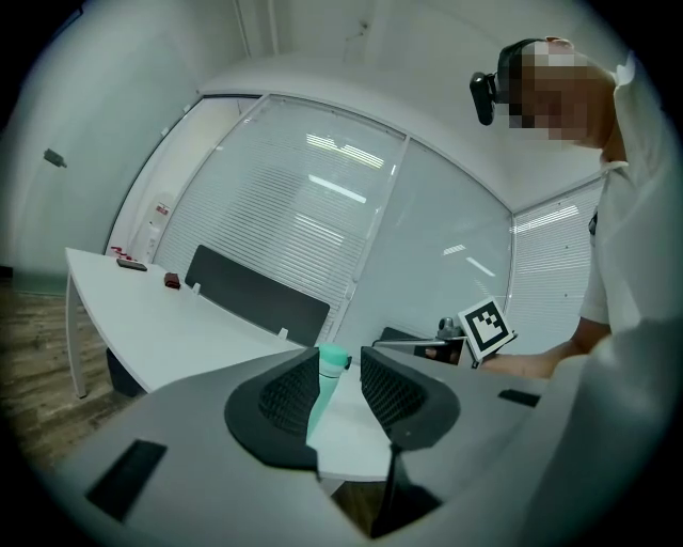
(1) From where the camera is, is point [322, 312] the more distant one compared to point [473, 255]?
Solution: no
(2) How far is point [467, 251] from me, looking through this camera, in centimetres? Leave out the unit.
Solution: 99.8
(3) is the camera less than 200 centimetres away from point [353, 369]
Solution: yes
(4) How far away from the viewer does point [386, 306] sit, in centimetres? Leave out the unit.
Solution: 87.4
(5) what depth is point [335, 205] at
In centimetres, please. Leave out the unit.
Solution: 89.8
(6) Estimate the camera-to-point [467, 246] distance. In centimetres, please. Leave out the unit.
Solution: 100.4
